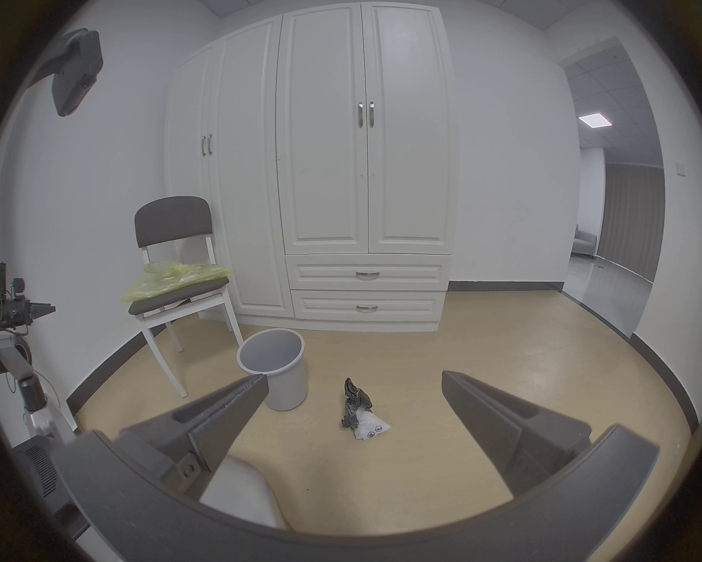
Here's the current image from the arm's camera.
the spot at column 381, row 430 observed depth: 49.5 cm
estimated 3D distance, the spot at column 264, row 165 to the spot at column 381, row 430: 112.4 cm
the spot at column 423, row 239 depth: 80.8 cm
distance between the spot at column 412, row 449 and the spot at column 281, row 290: 89.3 cm
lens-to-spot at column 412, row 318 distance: 96.6 cm
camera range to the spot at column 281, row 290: 96.8 cm
